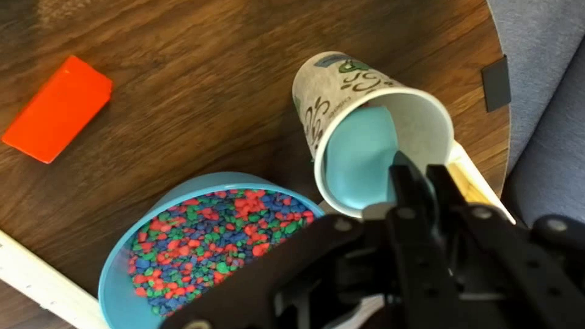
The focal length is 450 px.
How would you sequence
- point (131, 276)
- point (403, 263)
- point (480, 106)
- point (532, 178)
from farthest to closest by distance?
point (532, 178), point (480, 106), point (131, 276), point (403, 263)

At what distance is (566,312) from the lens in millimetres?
79

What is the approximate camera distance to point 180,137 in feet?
1.13

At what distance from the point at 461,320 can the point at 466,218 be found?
2.00 inches

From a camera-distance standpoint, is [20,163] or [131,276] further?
[131,276]

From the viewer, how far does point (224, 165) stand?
0.37 metres

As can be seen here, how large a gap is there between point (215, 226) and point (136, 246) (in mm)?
61

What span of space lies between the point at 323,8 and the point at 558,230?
24.9 centimetres

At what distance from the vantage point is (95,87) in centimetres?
28.4

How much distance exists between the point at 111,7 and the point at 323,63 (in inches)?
5.40

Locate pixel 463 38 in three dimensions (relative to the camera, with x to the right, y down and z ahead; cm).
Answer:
(14.3, -10.6, 36.2)

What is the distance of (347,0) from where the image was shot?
1.052 ft

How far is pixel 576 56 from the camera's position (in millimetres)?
1188

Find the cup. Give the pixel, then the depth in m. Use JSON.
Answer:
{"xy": [337, 91], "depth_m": 0.255}

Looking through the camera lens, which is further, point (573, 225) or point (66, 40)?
point (66, 40)

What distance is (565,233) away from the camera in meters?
0.11

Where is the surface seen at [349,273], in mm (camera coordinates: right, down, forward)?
(15, 29, 120)

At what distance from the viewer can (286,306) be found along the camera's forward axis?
0.10 meters
